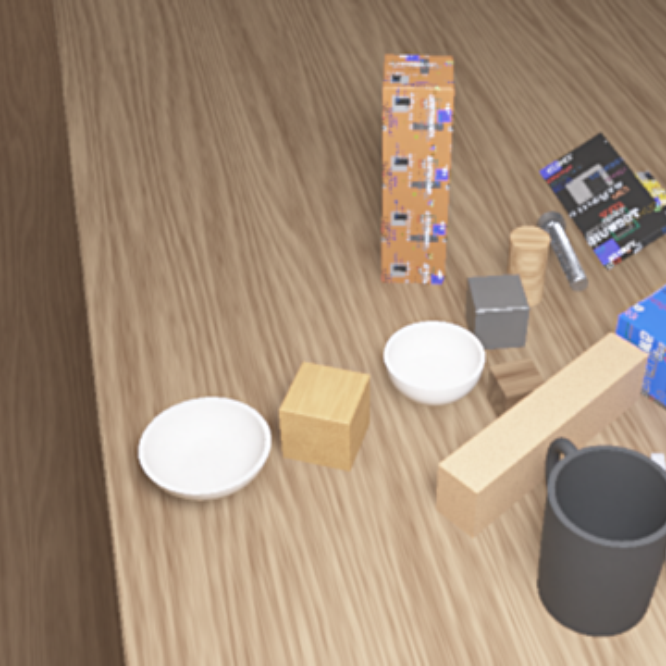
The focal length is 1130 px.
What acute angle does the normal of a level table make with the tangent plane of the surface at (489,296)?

90 degrees

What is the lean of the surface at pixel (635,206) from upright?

60 degrees

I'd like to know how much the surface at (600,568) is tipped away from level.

89 degrees

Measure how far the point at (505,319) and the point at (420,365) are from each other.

7.7 centimeters

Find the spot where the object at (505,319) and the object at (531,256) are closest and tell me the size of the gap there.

1.1 centimeters

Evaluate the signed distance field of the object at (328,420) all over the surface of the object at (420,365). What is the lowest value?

2.6 centimeters

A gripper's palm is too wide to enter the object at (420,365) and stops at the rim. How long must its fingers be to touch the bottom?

2.5 centimeters

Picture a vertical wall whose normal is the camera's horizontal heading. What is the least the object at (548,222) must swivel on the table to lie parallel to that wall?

82 degrees

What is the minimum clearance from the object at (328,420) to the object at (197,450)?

0.8 centimeters

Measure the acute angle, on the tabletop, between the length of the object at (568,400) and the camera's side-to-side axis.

42 degrees

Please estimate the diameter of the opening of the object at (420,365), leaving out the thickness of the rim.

7.2 centimeters

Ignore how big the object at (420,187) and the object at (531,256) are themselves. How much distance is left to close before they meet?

5.3 centimeters

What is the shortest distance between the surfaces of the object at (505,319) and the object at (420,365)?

1.3 centimeters

